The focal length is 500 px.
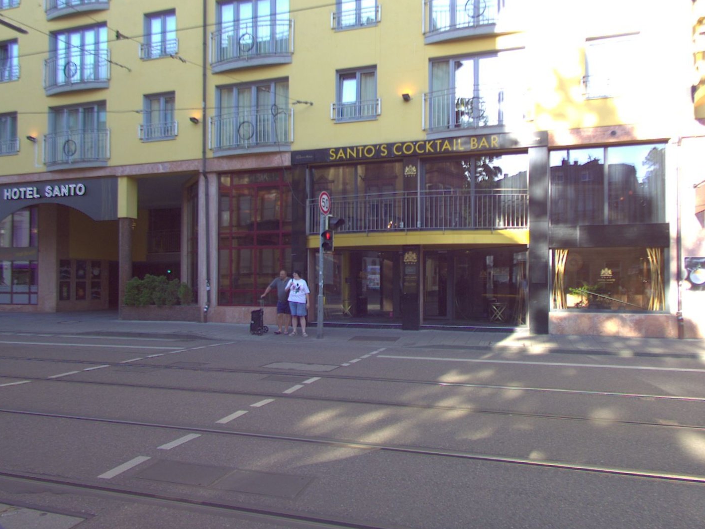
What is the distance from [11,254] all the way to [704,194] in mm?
26560

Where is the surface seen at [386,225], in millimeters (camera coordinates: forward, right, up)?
(14557, 1019, 1105)

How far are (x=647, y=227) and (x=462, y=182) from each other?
4.89 meters

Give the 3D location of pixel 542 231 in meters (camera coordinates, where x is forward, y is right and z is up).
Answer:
(12.93, 5.02, 0.85)

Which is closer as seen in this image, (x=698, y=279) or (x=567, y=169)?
(x=698, y=279)

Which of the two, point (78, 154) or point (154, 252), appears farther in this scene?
point (154, 252)

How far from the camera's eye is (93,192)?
18061mm

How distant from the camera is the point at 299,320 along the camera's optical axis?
13376mm

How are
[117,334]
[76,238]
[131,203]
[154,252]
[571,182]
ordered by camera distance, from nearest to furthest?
[571,182], [117,334], [131,203], [76,238], [154,252]

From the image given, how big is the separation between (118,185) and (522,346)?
1449 centimetres

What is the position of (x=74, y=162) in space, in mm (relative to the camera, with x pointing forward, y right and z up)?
(18024, -9799, 3504)

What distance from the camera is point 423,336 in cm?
1284

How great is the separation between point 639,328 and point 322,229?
848 centimetres

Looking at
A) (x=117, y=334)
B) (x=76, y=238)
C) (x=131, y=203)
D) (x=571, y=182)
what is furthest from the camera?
(x=76, y=238)

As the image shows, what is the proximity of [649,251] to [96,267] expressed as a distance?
23.4 meters

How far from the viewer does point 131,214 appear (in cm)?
1781

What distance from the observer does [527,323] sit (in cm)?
1354

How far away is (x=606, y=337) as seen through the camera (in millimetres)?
12183

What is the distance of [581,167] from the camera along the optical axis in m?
13.2

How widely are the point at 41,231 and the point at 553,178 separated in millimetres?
21387

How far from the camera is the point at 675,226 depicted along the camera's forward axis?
12.1m

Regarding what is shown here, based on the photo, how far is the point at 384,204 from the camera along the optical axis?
14.9m

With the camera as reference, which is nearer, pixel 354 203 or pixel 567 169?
pixel 567 169
